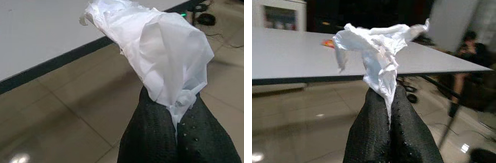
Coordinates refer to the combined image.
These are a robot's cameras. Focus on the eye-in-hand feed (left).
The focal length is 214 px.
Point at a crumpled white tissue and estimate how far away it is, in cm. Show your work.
Position in the image: (152, 44)
Edge pixels: (129, 63), (182, 17)
Size in pixels = sqrt((182 - 129)**2 + (63 - 17)**2) = 70 px
Actual size ~ 2.7 cm
Distance from the camera = focal length * actual size / size in pixels = 214 * 2.7 / 70 = 8.3 cm
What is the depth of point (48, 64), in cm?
29.4
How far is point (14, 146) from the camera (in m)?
0.891
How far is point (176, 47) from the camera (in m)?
0.073
